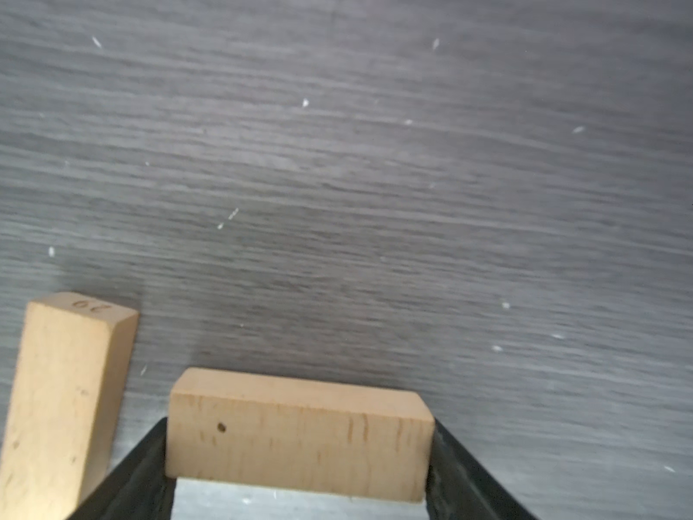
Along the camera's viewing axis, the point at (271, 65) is 0.087m out.
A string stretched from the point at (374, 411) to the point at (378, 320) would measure 0.026m.
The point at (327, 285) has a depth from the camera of 0.096m.
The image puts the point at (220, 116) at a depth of 0.086m.
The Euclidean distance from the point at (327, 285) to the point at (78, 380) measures 0.078m.
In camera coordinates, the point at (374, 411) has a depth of 0.084m.
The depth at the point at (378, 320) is 0.100m.
